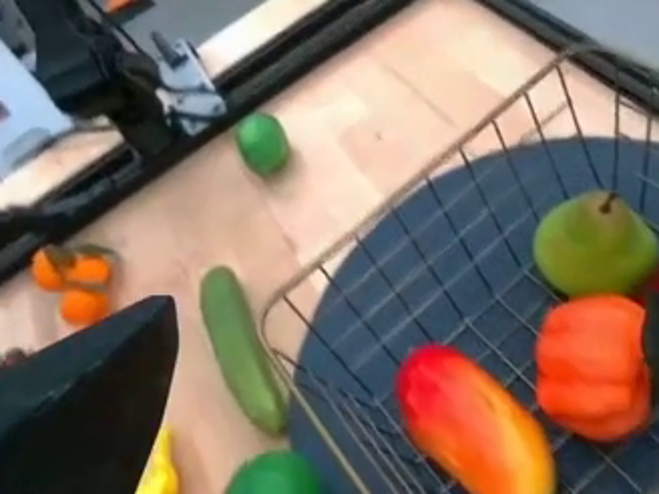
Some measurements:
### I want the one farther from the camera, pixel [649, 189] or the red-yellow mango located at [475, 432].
pixel [649, 189]

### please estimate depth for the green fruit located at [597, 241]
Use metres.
0.383m

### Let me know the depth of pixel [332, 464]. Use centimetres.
45.1cm

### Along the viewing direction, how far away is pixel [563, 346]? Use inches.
14.0in

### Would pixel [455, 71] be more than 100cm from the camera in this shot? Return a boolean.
false

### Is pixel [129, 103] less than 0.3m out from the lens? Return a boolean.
false

